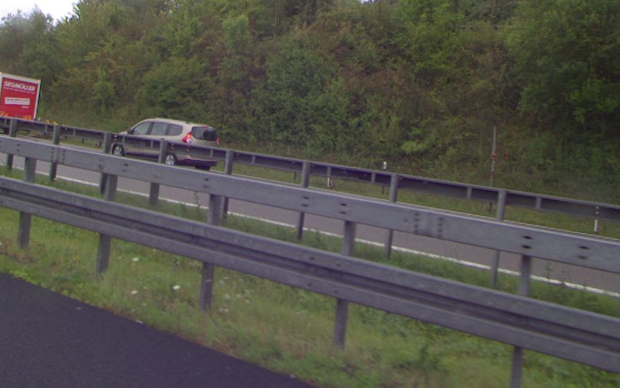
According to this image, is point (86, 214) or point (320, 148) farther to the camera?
point (320, 148)

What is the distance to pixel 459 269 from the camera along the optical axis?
306 inches

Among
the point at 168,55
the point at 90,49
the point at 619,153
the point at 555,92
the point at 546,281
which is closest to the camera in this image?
the point at 546,281

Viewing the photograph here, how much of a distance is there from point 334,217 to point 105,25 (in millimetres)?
50554

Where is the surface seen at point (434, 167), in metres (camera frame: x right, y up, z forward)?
(5.38, 1.17, 26.86)

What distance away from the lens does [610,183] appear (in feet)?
77.5

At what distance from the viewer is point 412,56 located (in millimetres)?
32874

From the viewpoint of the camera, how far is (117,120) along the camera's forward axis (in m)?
40.3

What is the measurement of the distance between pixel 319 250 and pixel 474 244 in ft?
13.6

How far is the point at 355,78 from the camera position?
99.9 feet

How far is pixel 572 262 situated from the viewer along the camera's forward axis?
4060 mm

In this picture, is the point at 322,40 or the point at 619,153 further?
the point at 322,40

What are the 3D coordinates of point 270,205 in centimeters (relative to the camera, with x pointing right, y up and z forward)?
(-34, -9, 504)

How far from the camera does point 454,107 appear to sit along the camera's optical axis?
97.2 ft

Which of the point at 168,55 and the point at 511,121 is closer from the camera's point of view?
the point at 511,121

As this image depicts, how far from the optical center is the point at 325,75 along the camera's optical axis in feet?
101

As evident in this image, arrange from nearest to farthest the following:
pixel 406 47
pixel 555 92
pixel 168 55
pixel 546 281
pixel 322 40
pixel 546 281, pixel 555 92, pixel 322 40, pixel 406 47, pixel 168 55

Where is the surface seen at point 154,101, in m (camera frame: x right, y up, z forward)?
(-10.12, 5.77, 38.05)

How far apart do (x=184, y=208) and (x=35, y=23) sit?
4841 centimetres

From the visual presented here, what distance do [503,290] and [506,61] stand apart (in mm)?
27472

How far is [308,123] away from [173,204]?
69.9 feet

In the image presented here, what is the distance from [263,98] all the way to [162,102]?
8615 millimetres

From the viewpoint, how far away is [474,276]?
7555 millimetres
